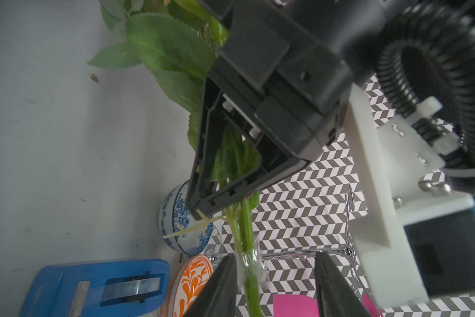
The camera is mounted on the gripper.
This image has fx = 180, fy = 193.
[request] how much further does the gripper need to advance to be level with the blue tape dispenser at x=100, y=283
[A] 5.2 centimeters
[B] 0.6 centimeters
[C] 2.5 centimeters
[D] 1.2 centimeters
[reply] A
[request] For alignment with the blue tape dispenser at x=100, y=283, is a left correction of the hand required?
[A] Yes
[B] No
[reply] A
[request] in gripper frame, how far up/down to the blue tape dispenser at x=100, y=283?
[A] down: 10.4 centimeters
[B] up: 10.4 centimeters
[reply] A
